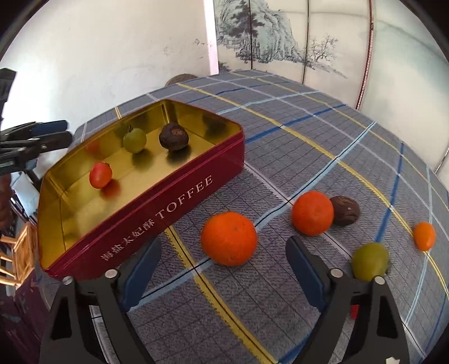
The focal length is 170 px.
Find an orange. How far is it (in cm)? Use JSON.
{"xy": [228, 234], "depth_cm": 11.0}
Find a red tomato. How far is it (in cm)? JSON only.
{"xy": [100, 176], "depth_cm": 16.9}
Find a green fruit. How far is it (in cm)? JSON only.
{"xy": [134, 139], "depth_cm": 20.3}
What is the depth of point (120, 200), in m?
0.171
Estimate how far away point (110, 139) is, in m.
0.213
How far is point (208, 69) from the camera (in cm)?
150.0
